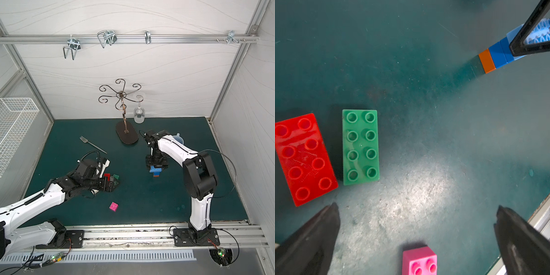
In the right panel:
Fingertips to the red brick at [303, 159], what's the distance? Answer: About 10.2 cm
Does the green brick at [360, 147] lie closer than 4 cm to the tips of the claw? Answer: No
